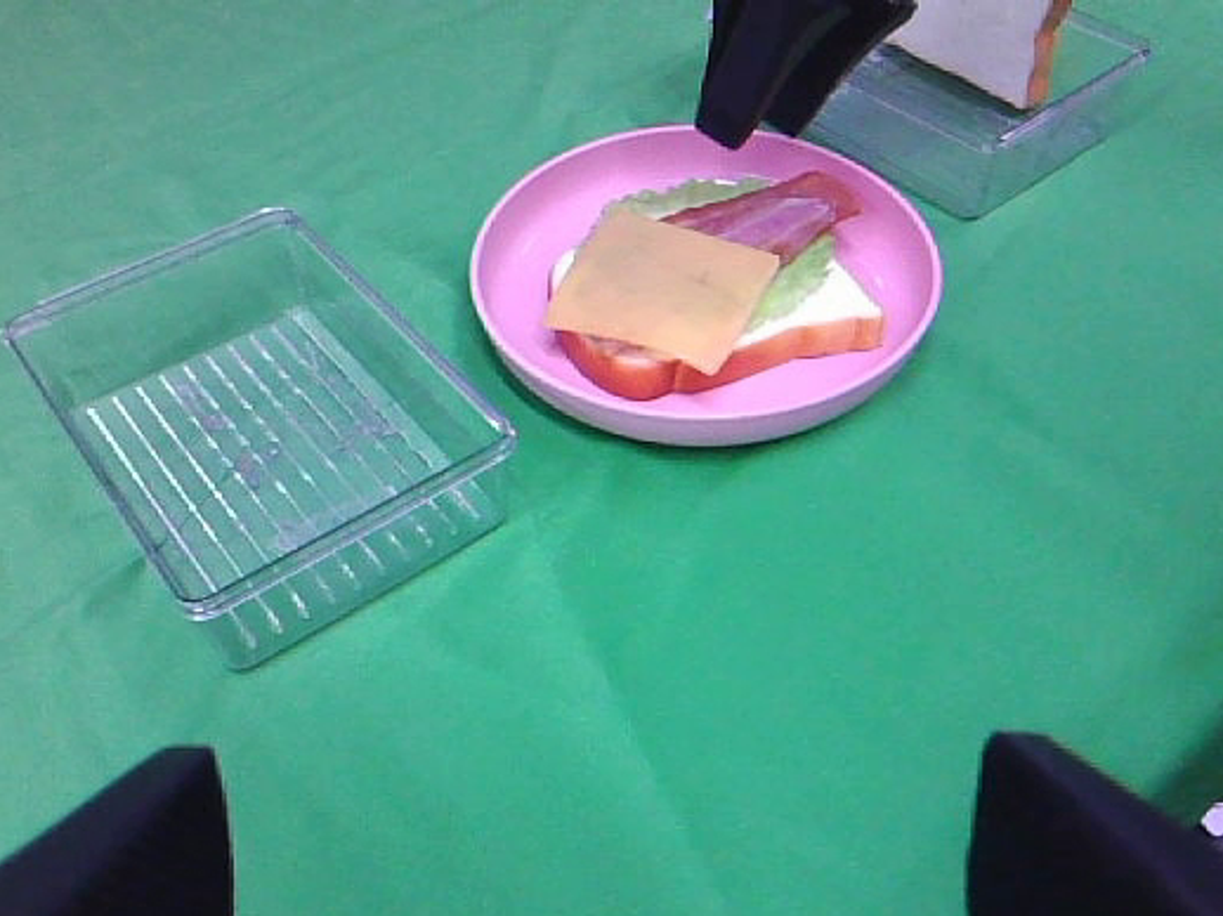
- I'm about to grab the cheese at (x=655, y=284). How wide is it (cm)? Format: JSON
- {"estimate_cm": 8.5}
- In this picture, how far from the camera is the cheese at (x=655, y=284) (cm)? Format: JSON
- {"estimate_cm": 52.1}
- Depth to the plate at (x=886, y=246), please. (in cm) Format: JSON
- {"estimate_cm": 54.3}
